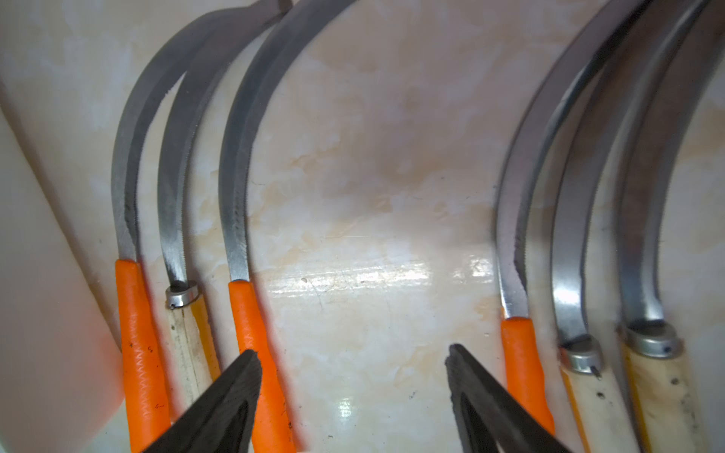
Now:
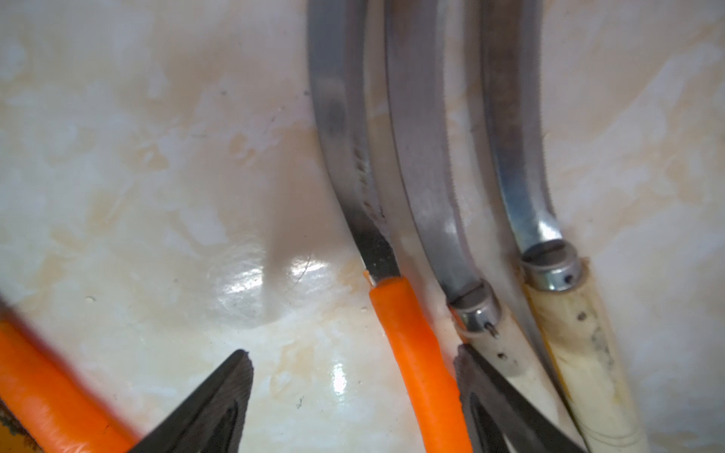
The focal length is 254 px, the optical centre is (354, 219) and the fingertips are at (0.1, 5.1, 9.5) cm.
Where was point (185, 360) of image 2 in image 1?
[343, 338]
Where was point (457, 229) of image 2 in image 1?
[581, 294]
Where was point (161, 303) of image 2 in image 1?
[347, 294]
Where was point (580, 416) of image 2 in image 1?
out of view
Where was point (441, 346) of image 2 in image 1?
[545, 376]
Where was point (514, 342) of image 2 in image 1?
[611, 388]
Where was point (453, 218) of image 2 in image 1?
[579, 286]
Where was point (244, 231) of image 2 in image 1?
[421, 260]
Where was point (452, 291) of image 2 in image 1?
[566, 338]
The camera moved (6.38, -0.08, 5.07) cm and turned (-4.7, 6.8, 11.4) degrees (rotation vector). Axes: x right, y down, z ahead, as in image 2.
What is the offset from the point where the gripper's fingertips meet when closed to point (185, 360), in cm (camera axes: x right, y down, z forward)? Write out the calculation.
Match in image 1: (343, 338)
Lens distortion: small
With the camera's turn undone = (343, 338) rotated by (4.7, -6.8, -11.4) degrees = (335, 317)
Shift in x = 335 - 185 = 150 px
Pixels from centre = 335 - 354 = -19 px
Depth = (focal length * move right - pixels from centre * move ahead) / shift = (254 * 6.38 - (-19) * 5.07) / 150 = (1620.52 - (-96.33)) / 150 = 1716.85 / 150 = 11.4 cm
Right of the camera ≈ -7.5 cm
Down from the camera ≈ 5.9 cm
From the fingertips = (right, down, depth) - fingertips = (-7.5, 5.9, 11.4) - (0.1, 5.1, 9.5) = (-7.6, 0.8, 1.9) cm
If I closed now, would that point be between the fingertips? no
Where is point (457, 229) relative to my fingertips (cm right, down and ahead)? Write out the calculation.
Match in image 1: (581, 294)
Lens distortion: small
With the camera's turn undone = (581, 294) rotated by (4.7, -6.8, -11.4) degrees = (536, 228)
Shift in x = 536 - 457 = 79 px
Pixels from centre = 536 - 354 = 182 px
Depth = (focal length * move right - pixels from centre * move ahead) / shift = (254 * 6.38 - 182 * 5.07) / 79 = (1620.52 - 922.74) / 79 = 697.78 / 79 = 8.8 cm
Right of the camera = (x - centre x) * depth / focal length = (457 - 354) * 8.8 / 254 = 3.6 cm
Down from the camera = (y - centre y) * depth / focal length = (229 - 219) * 8.8 / 254 = 0.3 cm
From the fingertips = (right, down, depth) - fingertips = (3.6, 0.3, 8.8) - (0.1, 5.1, 9.5) = (3.5, -4.8, -0.7) cm
If I closed now, would that point be between the fingertips? no
